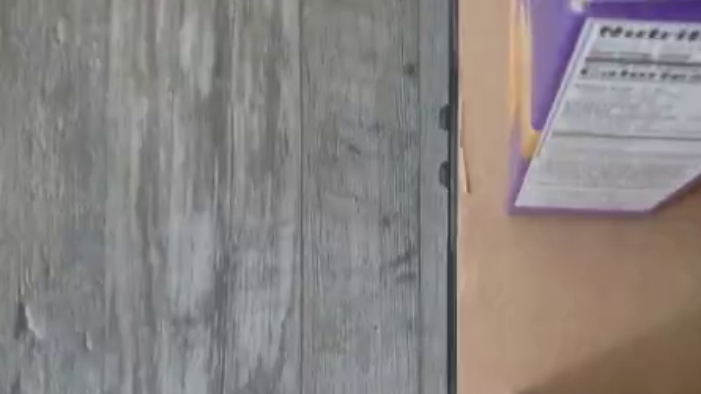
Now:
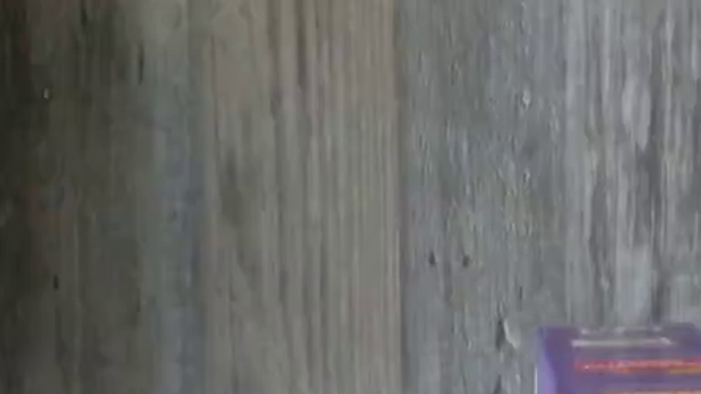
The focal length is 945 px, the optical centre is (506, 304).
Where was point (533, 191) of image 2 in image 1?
[67, 144]
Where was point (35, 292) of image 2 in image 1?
out of view
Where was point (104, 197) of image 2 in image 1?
out of view
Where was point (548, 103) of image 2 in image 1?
[89, 37]
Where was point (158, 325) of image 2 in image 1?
out of view
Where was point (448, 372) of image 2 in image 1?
out of view
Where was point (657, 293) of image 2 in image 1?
[221, 271]
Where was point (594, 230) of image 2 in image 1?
[143, 193]
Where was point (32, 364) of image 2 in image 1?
out of view
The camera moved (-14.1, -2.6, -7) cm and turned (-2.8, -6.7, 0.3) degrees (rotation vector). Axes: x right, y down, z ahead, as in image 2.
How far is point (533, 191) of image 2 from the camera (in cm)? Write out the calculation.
In image 1: (67, 144)
Lens distortion: small
Corrected for the turn = (67, 144) rotated by (2.8, 6.7, -0.3) degrees = (191, 106)
Disparity in x = 191 - 533 = -342 px
Pixels from centre = 191 - 506 = -315 px
Depth = (focal length * move right - pixels from centre * move ahead) / disparity = (945 * (-14.1) - (-315) * (-7)) / (-342) = (-13324.5 - 2205) / (-342) = -15529.5 / (-342) = 45.4 cm
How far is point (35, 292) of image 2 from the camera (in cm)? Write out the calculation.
In image 1: out of view, so can't triangulate
Estimated depth ≈ 47.7 cm
